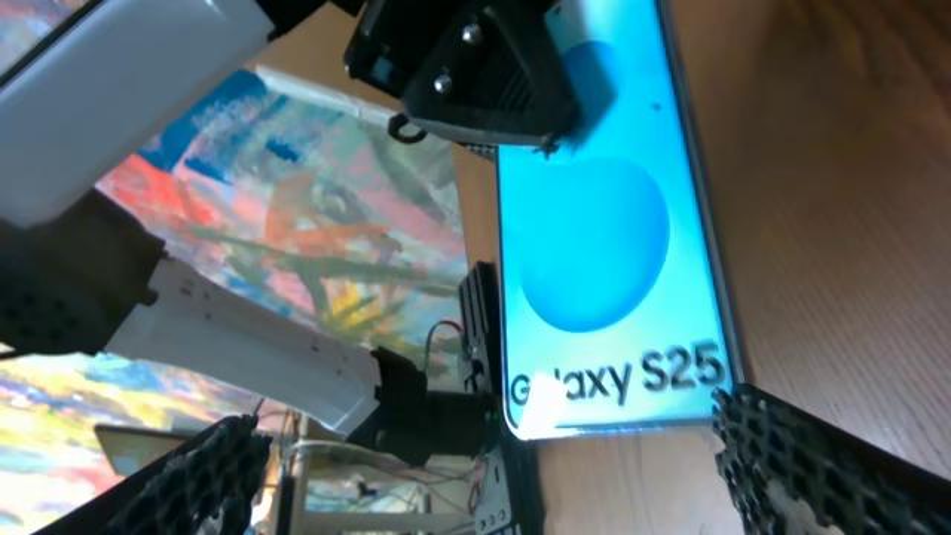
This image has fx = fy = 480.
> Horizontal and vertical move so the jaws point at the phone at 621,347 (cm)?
Shift 3.7 cm right and 0.4 cm up.
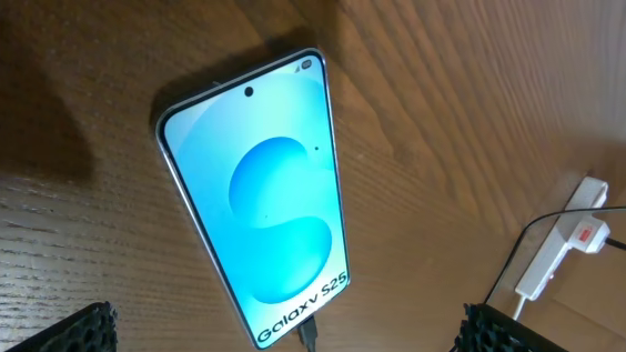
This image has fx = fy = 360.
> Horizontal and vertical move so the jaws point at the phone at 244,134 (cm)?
Shift 1.3 cm left and 3.5 cm up.
